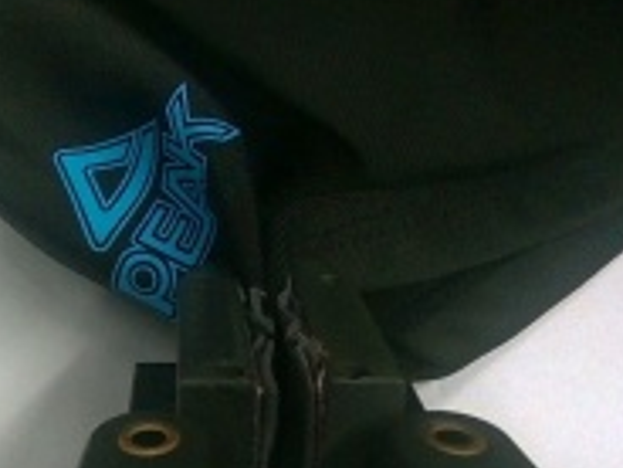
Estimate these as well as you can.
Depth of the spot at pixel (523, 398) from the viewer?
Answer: 14.3 centimeters.
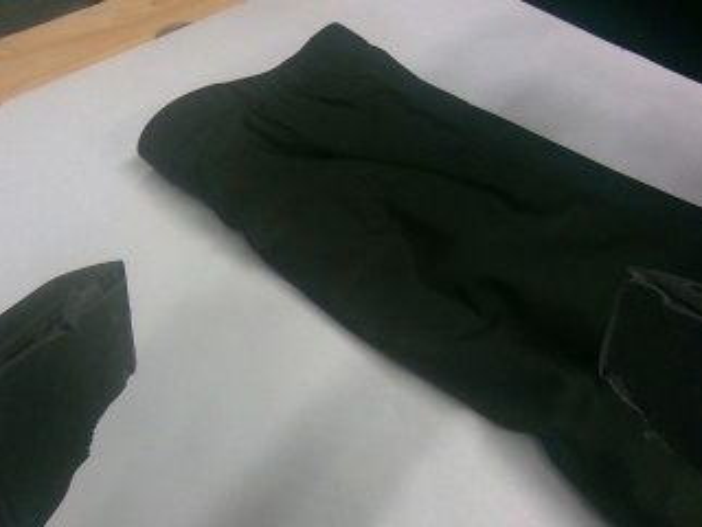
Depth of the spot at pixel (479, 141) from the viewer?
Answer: 30.1 centimeters.
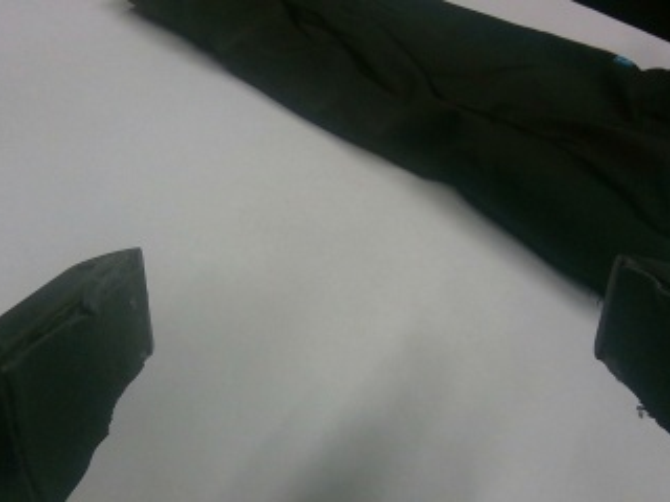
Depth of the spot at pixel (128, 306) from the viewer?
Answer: 8.1 centimeters.
